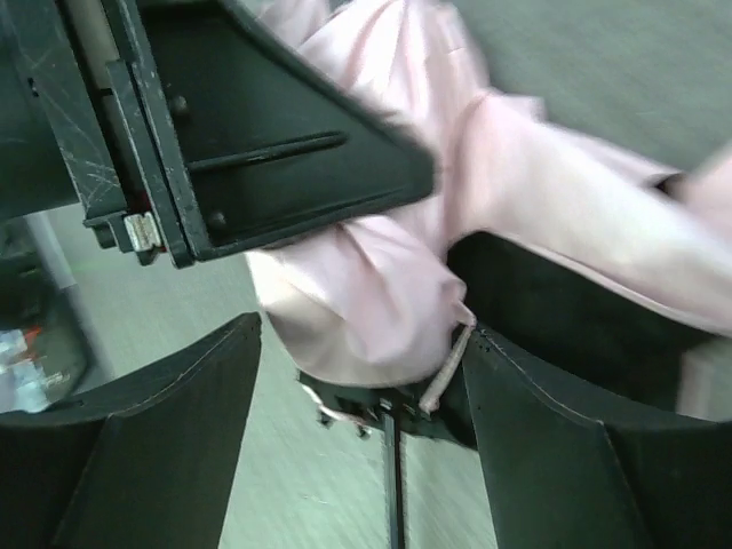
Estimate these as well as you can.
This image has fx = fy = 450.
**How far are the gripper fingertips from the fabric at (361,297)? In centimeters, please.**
2.4 centimeters.

